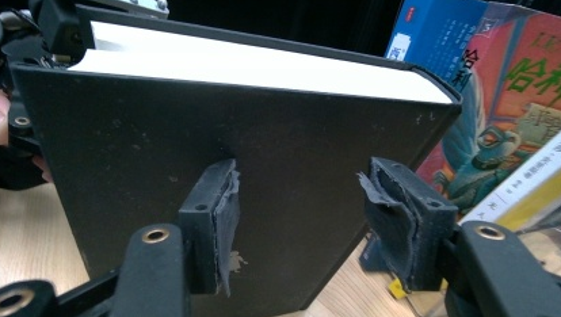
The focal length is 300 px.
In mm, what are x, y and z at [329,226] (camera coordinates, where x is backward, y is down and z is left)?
(-176, 41, -29)

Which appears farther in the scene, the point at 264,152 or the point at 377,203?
the point at 264,152

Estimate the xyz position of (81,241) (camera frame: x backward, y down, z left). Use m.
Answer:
(-0.110, 0.032, 0.075)

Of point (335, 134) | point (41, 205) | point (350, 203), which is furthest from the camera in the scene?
point (41, 205)

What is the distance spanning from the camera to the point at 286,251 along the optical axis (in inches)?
7.12

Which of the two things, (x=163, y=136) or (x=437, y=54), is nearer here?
(x=163, y=136)

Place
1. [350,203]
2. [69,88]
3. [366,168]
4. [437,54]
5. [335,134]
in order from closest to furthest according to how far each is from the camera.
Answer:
[69,88] → [335,134] → [366,168] → [350,203] → [437,54]

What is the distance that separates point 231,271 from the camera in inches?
7.04

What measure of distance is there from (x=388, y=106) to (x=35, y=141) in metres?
0.171

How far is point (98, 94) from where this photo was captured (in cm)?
9.0

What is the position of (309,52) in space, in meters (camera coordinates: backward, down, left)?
(-0.148, -0.054, -0.015)

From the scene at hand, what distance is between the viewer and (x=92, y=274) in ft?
0.440

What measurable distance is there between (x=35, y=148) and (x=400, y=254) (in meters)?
0.174

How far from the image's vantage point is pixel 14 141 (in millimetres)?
143

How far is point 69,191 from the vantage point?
0.359ft

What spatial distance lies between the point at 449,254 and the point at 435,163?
18.3 centimetres

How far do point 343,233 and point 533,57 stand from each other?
0.556 feet

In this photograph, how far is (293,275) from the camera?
0.205 metres

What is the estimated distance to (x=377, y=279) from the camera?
0.963ft

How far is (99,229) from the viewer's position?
107mm

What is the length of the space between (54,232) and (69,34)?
0.185m

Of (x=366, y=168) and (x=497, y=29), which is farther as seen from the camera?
(x=497, y=29)
